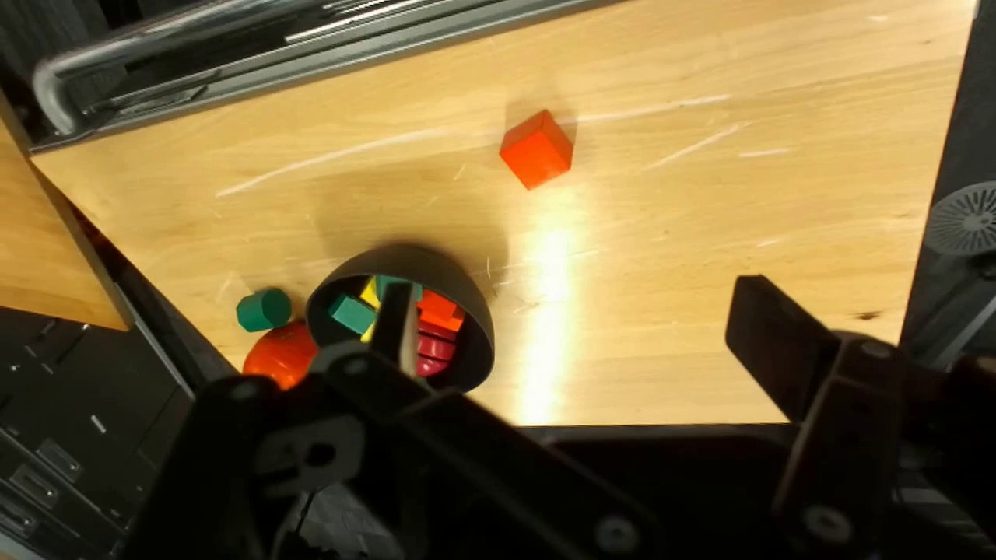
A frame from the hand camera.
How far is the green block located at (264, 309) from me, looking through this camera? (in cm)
57.4 centimetres
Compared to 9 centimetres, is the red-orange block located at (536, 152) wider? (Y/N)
N
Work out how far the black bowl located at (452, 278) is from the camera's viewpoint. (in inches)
19.1 inches
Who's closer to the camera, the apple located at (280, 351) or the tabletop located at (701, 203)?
the tabletop
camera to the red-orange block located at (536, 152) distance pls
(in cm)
38.9 centimetres
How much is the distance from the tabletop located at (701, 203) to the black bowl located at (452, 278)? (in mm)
207 millimetres
